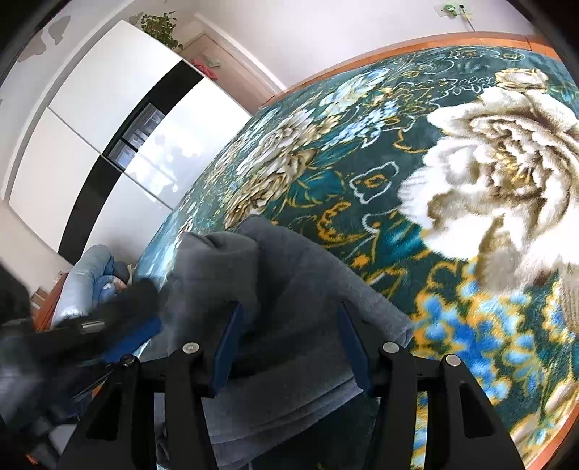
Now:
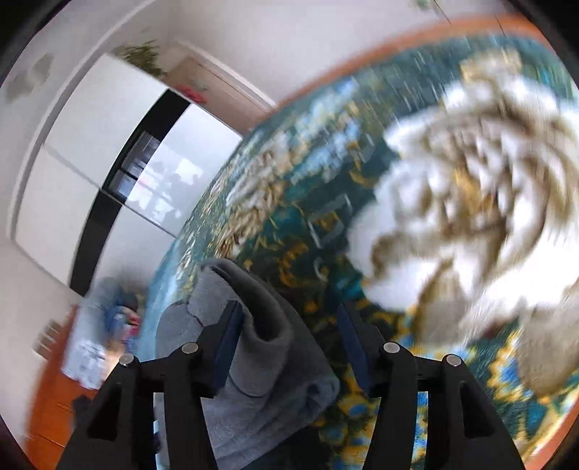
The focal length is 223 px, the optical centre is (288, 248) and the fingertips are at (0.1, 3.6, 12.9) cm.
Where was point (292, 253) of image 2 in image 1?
[332, 210]
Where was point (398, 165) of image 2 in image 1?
[443, 138]
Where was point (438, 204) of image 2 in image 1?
[486, 173]
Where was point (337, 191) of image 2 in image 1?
[380, 155]
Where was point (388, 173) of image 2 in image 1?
[434, 143]
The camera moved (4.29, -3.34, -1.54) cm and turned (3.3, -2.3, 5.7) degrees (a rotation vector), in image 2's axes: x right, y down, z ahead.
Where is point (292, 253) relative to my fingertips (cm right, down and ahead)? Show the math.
Same point in image 1: (332, 210)
Lens distortion: small
Corrected for the turn = (332, 210) rotated by (-3.3, 2.3, -5.7) degrees = (338, 218)
Shift in x = 338 - 292 = 46 px
Pixels from centre = 338 - 288 = 50 px
Depth = (focal length * move right - pixels from centre * move ahead) / shift = (223 * 4.29 - 50 * (-1.54)) / 46 = (956.67 - (-77)) / 46 = 1033.67 / 46 = 22.5 cm
Right of the camera = (x - centre x) * depth / focal length = (292 - 288) * 22.5 / 223 = 0.4 cm
Down from the camera = (y - centre y) * depth / focal length = (253 - 248) * 22.5 / 223 = 0.5 cm
From the fingertips = (right, down, depth) - fingertips = (0.4, 0.5, 22.5) - (0.1, 3.6, 12.9) = (0.3, -3.1, 9.6) cm
Would closing now pinch that exact spot? no
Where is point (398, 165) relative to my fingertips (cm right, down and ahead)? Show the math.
Same point in image 1: (443, 138)
Lens distortion: too large to triangulate
Depth: about 16.1 cm
Right of the camera: about 9.2 cm
Down from the camera: about -7.0 cm
From the fingertips = (right, down, depth) - fingertips = (9.2, -7.0, 16.1) - (0.1, 3.6, 12.9) = (9.1, -10.6, 3.2) cm
Would closing now pinch that exact spot? no
